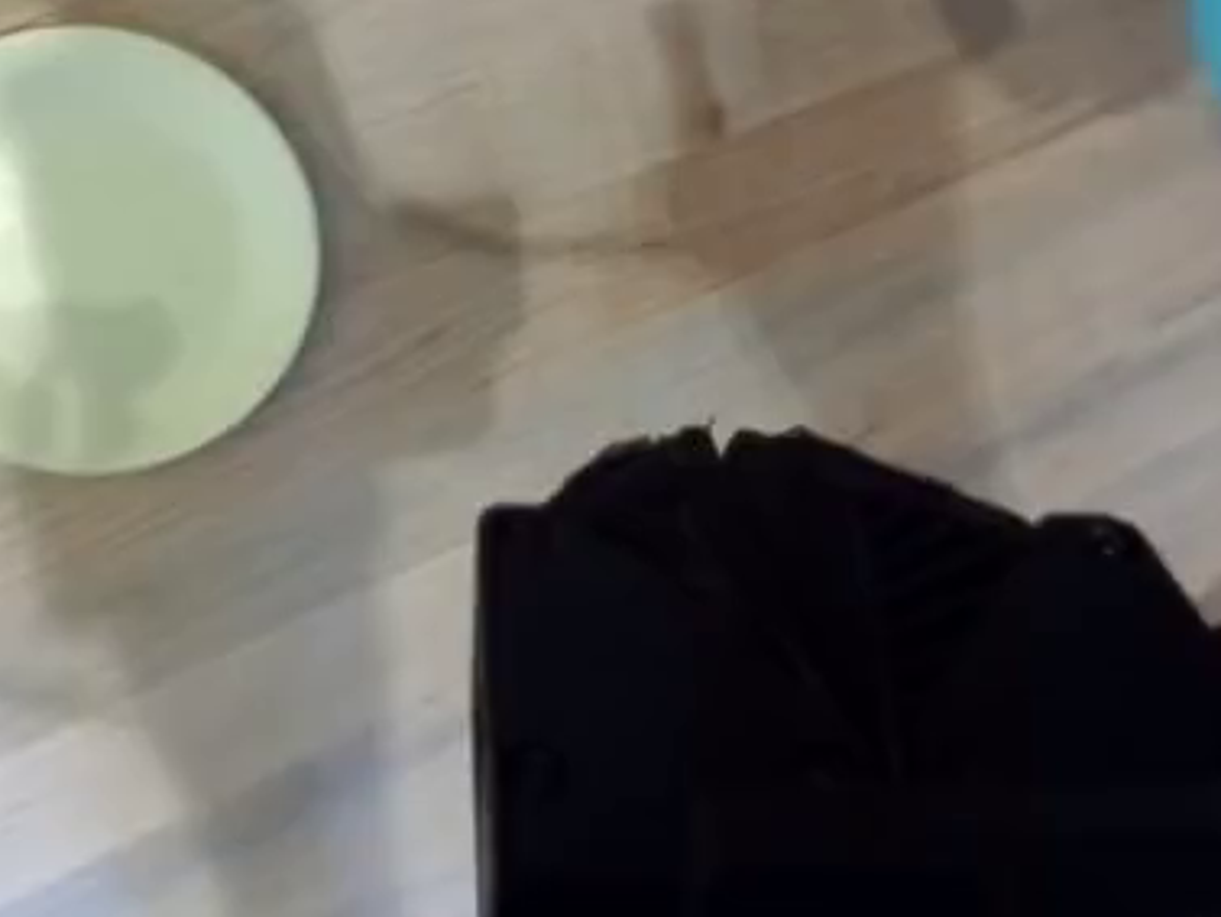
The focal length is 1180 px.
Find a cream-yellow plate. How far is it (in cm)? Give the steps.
Location: (82, 251)
Edge pixels: (82, 27), (82, 471)
Size in pixels = 471 − 27 = 444 px
True size ≈ 11.4 cm
Depth = focal length × true size ÷ size in pixels = 1180 × 11.4 ÷ 444 = 30.3 cm
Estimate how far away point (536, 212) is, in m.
0.352
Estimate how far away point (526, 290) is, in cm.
35.8
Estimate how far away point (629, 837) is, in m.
0.119
